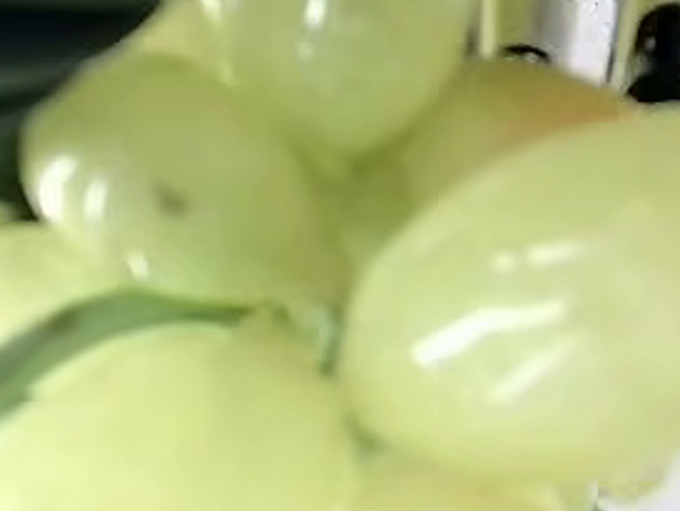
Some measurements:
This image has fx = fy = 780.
Question: The spot at pixel (591, 90): more than 43 millimeters from the lens or not? Write 1 for yes and 0 for no.
Answer: 1

Question: Depth reading at the spot at pixel (175, 143)? No need to be exact. Tell me briefly.
Answer: Its depth is about 78 millimeters.

Question: The spot at pixel (377, 3) from the spot at pixel (125, 487), distance? No need to be exact. Tell me briefly.
Answer: It comes to 51 millimeters.

Question: The spot at pixel (501, 509) to the spot at pixel (227, 16), how far? No need to be exact. Tell me briefly.
Answer: I get 56 millimeters.

Question: How far does the spot at pixel (501, 509) lie from the point of view of this shot? No need to be exact. Tell me briefly.
Answer: Around 76 millimeters.

Question: What's the depth to the spot at pixel (377, 3)? No need to be exact. Tell me briefly.
Answer: Estimated at 75 millimeters.

Question: At what distance from the camera does the spot at pixel (227, 16) appear? No need to be exact. Tell me briefly.
Answer: I'd say 78 millimeters.

